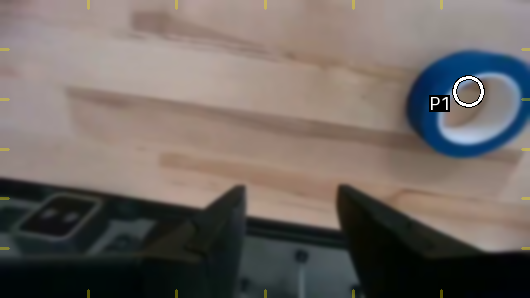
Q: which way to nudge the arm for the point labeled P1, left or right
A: right
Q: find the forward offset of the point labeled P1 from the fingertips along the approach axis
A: ~8.3 centimeters
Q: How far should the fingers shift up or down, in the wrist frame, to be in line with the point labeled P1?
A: up: 2.9 centimeters
